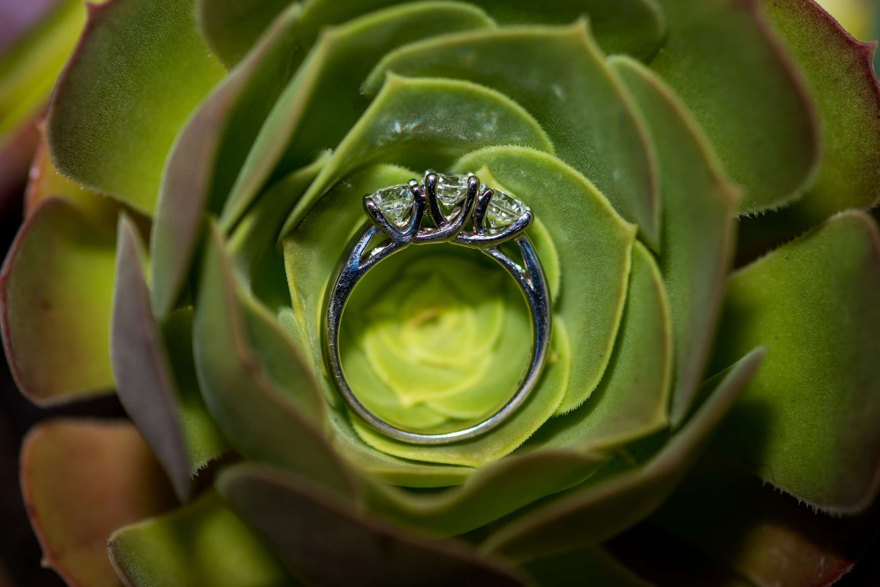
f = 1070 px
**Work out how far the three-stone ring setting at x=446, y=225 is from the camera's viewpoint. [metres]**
In this image, the depth of the three-stone ring setting at x=446, y=225 is roughly 0.104 metres.

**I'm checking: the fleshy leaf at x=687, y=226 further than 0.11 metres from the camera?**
Nope.

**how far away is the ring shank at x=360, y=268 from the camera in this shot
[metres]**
The distance from the camera to the ring shank at x=360, y=268 is 0.100 metres.

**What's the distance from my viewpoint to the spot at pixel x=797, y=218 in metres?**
From the look of it, the spot at pixel x=797, y=218 is 0.097 metres from the camera.

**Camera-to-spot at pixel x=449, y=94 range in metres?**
From the viewpoint of this photo, the spot at pixel x=449, y=94 is 0.091 metres away.

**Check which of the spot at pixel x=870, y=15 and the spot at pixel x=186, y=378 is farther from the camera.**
When the spot at pixel x=870, y=15 and the spot at pixel x=186, y=378 are compared by camera distance, the farther is the spot at pixel x=870, y=15.

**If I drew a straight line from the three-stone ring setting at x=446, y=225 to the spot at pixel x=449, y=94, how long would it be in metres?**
The three-stone ring setting at x=446, y=225 and the spot at pixel x=449, y=94 are 0.017 metres apart.

